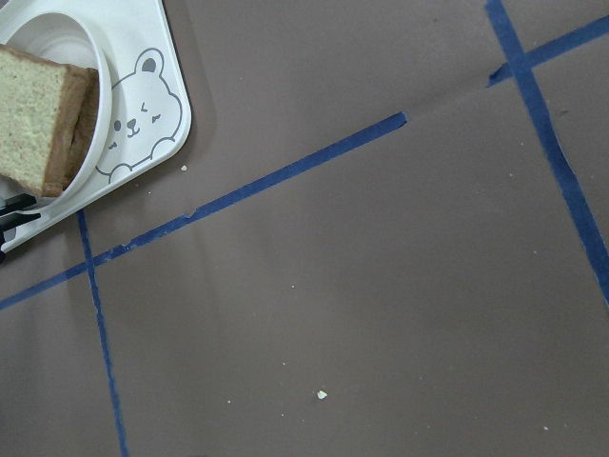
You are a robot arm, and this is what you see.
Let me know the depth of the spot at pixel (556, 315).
9.8 inches

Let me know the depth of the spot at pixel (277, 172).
13.2 inches

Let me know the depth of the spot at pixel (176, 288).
14.8 inches

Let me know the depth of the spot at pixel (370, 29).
12.1 inches

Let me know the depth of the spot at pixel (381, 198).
11.8 inches

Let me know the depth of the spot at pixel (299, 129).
12.9 inches

